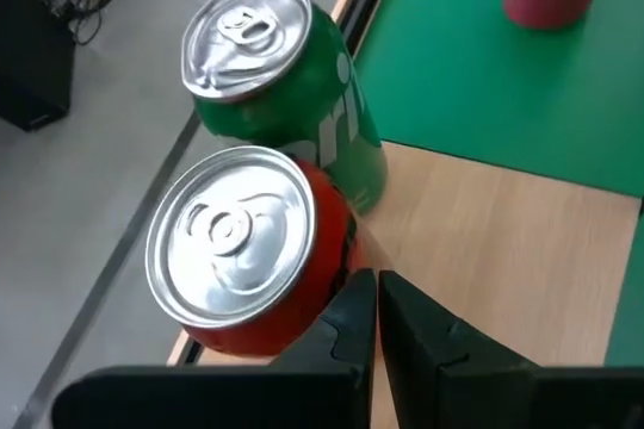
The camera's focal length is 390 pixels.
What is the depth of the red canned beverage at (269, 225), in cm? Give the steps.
Real span ≈ 6.0 cm
Edges: (178, 321), (321, 172)
Span in the image = sqrt((321 - 178)^2 + (321 - 172)^2) = 207 px
Depth = focal length * real span / span in the image = 390 * 6.0 / 207 = 11.3 cm
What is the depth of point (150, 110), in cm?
165.7
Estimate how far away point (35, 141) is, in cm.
183.2
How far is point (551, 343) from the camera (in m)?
0.179
